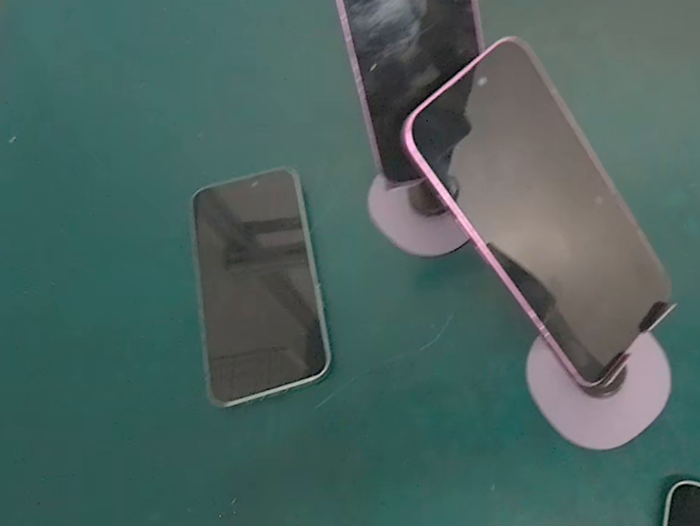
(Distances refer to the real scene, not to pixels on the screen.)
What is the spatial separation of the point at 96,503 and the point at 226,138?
0.240 m

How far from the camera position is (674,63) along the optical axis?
43.5cm

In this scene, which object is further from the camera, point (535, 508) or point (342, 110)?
point (342, 110)

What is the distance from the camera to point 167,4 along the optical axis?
1.877 ft

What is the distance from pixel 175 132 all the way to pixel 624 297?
355 mm

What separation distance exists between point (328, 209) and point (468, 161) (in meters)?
0.196

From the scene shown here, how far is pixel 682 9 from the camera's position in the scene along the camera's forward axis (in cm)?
45.7

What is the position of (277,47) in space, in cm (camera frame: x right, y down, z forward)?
(-4.9, -15.8, 52.6)

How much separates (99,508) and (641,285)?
0.317m

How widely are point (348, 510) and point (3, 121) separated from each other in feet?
1.250

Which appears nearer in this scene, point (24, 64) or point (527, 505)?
point (527, 505)

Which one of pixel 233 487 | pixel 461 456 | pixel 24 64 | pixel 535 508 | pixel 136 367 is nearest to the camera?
pixel 535 508

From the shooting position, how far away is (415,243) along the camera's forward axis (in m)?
0.414

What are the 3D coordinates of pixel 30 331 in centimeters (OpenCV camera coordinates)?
(-18.6, 4.2, 45.1)

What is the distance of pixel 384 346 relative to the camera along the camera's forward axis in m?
0.387

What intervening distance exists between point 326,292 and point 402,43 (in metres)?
0.154

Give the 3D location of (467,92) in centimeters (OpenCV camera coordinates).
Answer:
(5.1, -6.7, 25.7)

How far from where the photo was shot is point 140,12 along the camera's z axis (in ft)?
1.880

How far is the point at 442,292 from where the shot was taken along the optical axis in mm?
394

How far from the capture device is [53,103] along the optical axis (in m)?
0.542

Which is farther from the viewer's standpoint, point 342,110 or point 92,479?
point 342,110

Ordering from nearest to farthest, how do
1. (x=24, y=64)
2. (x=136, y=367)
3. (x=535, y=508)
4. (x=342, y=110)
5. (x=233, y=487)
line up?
1. (x=535, y=508)
2. (x=233, y=487)
3. (x=136, y=367)
4. (x=342, y=110)
5. (x=24, y=64)

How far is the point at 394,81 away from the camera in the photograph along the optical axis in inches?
13.66
